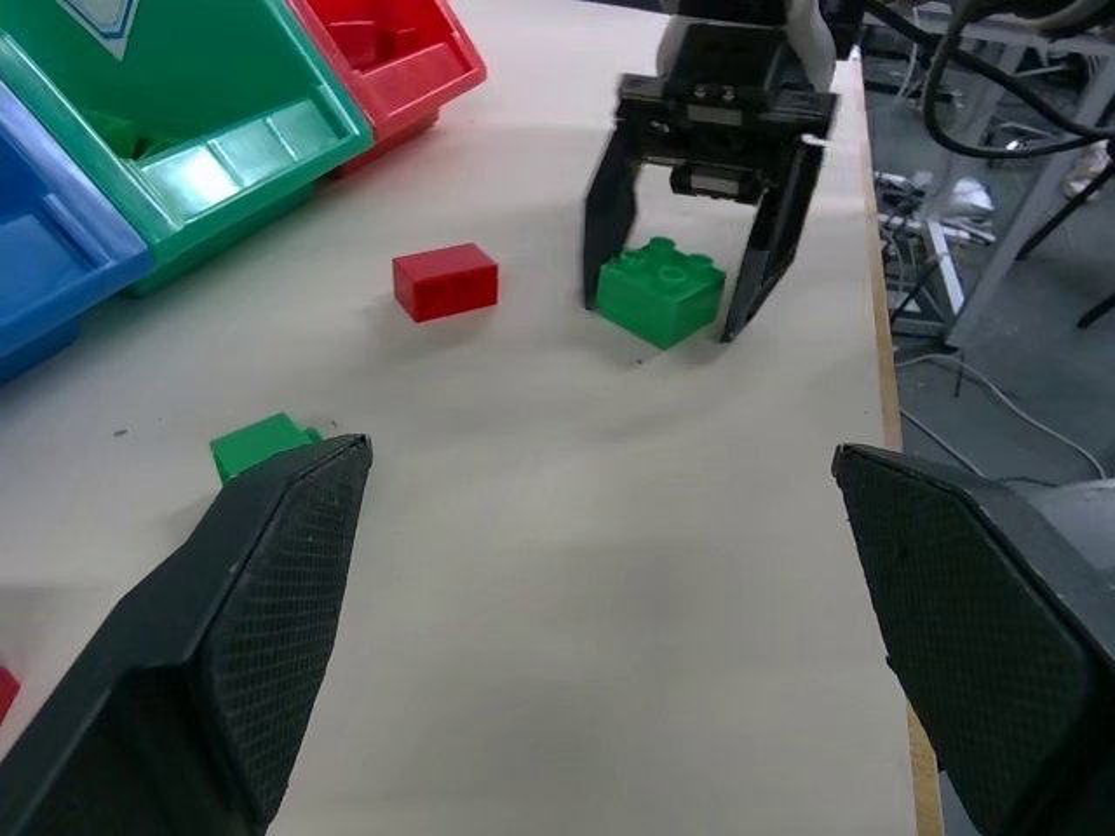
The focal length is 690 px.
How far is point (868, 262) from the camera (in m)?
0.292
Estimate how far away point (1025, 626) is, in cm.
6.2
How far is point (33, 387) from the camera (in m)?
0.188
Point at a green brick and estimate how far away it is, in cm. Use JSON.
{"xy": [659, 291], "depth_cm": 22.4}
